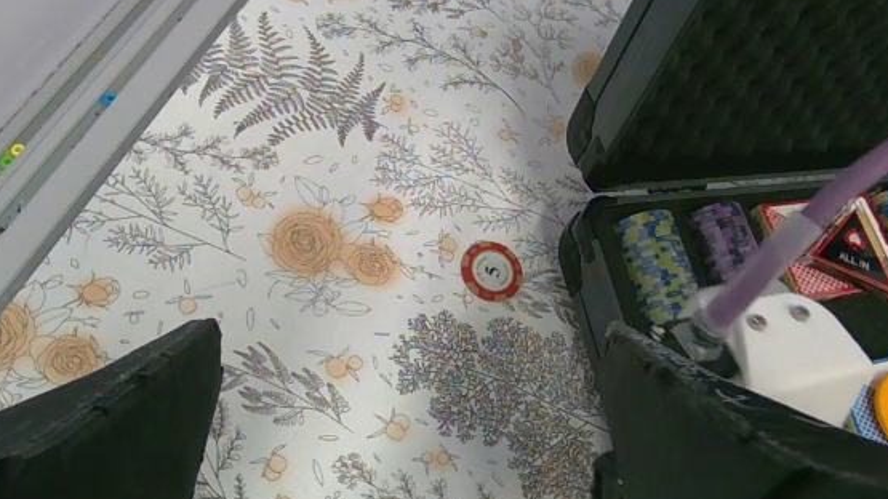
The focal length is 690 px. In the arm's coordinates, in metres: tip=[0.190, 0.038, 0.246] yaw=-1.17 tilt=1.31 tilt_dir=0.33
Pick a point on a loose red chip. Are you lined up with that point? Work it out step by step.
Loose red chip: at (490, 271)
Going straight down, the gripper lands at: (303, 469)
Offset right in the image ≈ 0.108 m
Offset up in the image ≈ 0.122 m
Image right, in the arm's axes = (cos(yaw), sin(yaw)) = (cos(-1.17), sin(-1.17)) = (0.390, -0.921)
Image up, in the arm's axes = (-sin(yaw), cos(yaw)) = (0.921, 0.390)
Move = offset right · image right + offset up · image up = 0.108 · (0.390, -0.921) + 0.122 · (0.921, 0.390) = (0.154, -0.052) m
New position = tip + move = (0.190, 0.038) + (0.154, -0.052) = (0.344, -0.014) m
Length of the move = √(0.154² + (-0.052)²) = 0.163 m
Lined up (within 0.02 m)? 0.163 ≥ 0.02, so no
